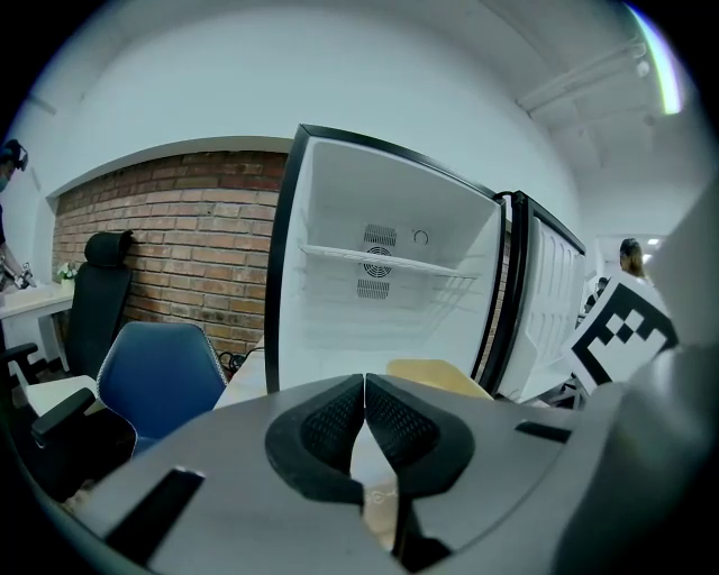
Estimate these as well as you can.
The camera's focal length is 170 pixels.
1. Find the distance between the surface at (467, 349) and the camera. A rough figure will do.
34 cm
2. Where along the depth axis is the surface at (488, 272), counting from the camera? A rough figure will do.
31 cm
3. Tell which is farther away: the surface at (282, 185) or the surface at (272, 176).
the surface at (272, 176)
